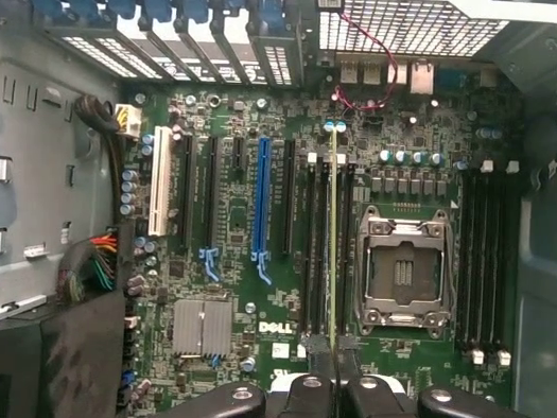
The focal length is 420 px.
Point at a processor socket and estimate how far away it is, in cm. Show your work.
Pixel: (402, 285)
Endpoints: (402, 326), (405, 220)
Apparent span = √((405 - 402)² + (326 - 220)²) = 106 px
Real span ≈ 8.4 cm
Distance from the camera = focal length × real span / apparent span = 420 × 8.4 / 106 = 33.3 cm
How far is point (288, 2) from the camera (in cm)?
22.7
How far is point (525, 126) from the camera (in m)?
0.334
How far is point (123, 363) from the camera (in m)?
0.327
